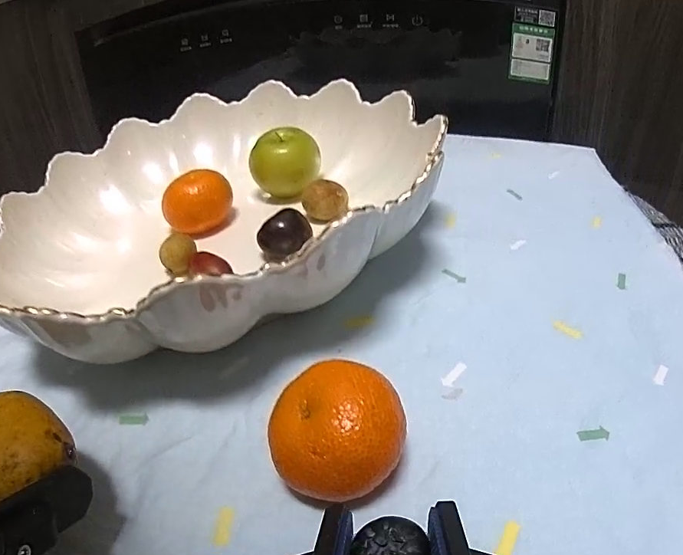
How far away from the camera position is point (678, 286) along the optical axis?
215mm

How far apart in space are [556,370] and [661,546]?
87mm

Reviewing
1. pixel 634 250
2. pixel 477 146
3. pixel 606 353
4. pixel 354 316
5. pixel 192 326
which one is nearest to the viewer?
pixel 192 326

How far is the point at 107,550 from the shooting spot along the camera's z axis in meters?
0.136

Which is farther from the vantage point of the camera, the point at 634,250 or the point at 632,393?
the point at 634,250

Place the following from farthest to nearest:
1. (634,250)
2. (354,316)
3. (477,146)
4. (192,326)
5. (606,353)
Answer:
1. (477,146)
2. (634,250)
3. (354,316)
4. (606,353)
5. (192,326)

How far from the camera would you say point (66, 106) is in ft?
1.897

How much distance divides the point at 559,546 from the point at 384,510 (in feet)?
0.199

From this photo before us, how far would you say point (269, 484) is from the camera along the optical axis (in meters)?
0.156

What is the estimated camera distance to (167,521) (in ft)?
0.478

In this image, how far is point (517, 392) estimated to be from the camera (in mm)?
177

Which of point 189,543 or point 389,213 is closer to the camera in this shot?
point 189,543

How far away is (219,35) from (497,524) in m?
0.558

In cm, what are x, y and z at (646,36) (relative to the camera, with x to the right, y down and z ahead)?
(30.2, -28.2, 37.9)

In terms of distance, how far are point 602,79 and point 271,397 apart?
47.3cm

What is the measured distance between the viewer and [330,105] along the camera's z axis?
13.64 inches

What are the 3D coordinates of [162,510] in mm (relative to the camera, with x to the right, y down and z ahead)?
(-69, 81, 150)

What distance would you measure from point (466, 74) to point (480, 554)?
0.492 m

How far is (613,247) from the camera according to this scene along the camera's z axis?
0.253 meters

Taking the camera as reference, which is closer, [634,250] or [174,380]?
[174,380]

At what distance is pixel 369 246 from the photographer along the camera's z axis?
187 mm

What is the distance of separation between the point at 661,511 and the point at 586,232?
0.188 meters

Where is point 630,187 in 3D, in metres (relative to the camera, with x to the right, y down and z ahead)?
(0.337, -0.128, 0.487)
